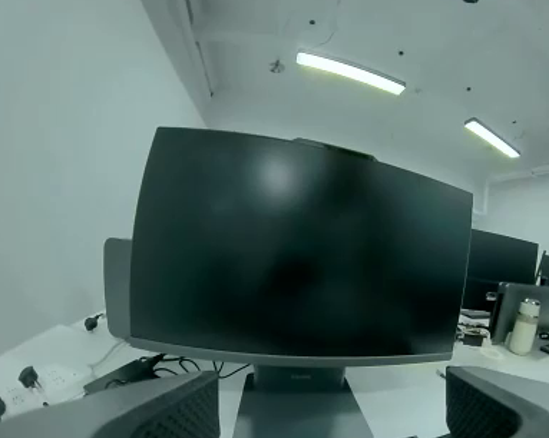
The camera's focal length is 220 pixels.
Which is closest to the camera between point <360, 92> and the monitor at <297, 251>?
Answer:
The monitor at <297, 251> is closest.
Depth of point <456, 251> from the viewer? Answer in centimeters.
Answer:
It's about 27.7 cm away.
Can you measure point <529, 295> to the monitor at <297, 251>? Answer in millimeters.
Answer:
Around 974 mm.
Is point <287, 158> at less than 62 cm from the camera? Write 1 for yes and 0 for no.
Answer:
1
